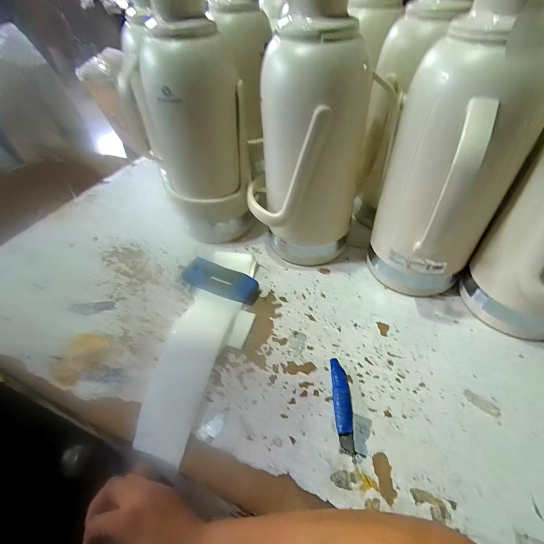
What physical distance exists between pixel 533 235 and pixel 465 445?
26.2 centimetres

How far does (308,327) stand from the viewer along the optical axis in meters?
0.48

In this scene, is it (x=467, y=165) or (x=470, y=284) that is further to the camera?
(x=470, y=284)

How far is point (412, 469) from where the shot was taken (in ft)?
1.12

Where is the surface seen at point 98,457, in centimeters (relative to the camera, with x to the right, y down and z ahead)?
(-39.9, 42.7, 69.0)

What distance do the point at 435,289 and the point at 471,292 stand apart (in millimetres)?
50

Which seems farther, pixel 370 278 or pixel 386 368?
pixel 370 278

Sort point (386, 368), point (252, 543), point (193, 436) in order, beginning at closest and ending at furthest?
1. point (252, 543)
2. point (193, 436)
3. point (386, 368)

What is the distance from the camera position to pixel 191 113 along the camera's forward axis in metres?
0.45

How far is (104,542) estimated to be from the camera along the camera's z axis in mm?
290

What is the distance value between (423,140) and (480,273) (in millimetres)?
225

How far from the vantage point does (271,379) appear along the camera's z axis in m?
0.42

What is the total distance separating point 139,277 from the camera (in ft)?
1.87

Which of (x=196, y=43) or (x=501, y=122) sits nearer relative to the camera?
(x=501, y=122)

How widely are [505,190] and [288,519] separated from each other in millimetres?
449

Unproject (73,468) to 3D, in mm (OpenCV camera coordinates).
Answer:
(-427, 423, 645)

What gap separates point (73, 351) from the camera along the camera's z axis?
0.47 m

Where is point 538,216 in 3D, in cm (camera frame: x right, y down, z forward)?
(30.8, -6.4, 34.7)

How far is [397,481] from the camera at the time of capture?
1.102 ft

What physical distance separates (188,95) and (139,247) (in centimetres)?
32.9

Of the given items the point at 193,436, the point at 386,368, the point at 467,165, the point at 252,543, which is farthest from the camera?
the point at 386,368

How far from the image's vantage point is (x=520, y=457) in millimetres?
345

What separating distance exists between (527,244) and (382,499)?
1.125 feet
